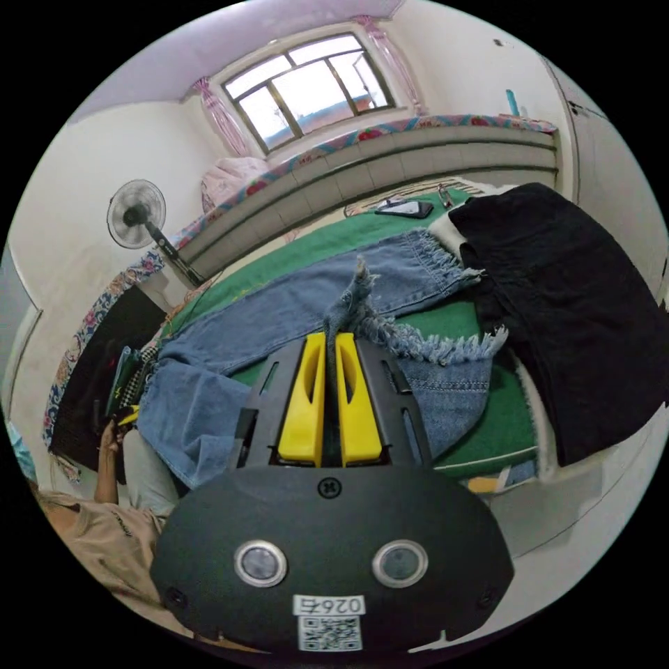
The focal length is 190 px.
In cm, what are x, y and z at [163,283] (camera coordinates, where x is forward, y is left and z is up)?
(151.3, 180.1, 59.0)

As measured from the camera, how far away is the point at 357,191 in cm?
127.4

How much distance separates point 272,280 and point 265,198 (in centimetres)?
122.3

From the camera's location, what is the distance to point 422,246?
0.422 m

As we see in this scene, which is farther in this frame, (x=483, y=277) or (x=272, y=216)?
(x=272, y=216)

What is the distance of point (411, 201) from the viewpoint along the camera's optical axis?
0.609 metres

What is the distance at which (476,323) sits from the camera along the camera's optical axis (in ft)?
0.901

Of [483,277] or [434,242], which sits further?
[434,242]

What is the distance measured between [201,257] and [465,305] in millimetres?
2245

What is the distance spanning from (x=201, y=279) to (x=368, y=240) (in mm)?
1824

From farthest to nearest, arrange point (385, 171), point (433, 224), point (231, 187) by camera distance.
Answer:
point (231, 187) → point (385, 171) → point (433, 224)

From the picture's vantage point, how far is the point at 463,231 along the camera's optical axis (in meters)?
0.333

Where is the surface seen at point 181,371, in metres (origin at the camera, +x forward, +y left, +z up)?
(0.497, 0.486, -0.100)

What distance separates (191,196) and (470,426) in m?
3.476

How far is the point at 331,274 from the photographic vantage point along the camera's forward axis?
0.497 meters

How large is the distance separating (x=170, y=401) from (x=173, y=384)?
0.186 ft

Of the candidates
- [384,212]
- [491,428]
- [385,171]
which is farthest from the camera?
[385,171]

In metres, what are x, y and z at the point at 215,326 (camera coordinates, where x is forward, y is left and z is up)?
(0.661, 0.458, 0.052)

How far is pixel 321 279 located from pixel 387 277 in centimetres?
18.7

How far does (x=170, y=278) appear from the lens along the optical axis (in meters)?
1.603

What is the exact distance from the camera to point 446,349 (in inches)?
9.57

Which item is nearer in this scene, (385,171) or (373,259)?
(373,259)

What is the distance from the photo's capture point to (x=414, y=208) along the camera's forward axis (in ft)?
1.857
